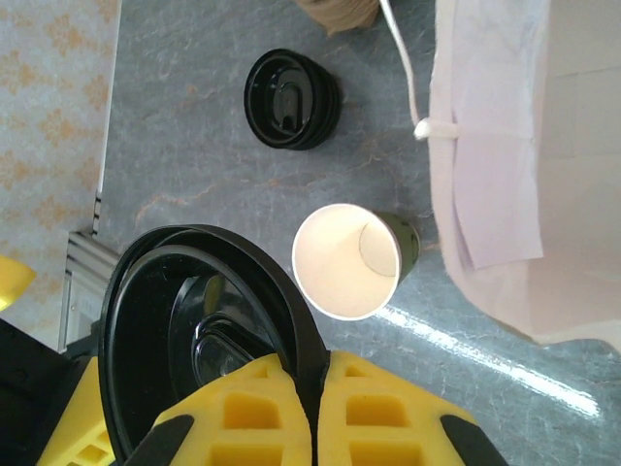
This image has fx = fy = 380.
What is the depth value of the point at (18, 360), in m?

About 0.182 m from the camera.

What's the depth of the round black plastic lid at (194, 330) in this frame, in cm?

Close to 13.6 cm.

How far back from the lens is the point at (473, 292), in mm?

It's roughly 108 mm from the lens.

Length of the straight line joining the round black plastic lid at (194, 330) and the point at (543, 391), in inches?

Best guess: 12.6 in.

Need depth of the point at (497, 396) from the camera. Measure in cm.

34.0 cm, roughly.

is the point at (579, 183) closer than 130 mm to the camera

No

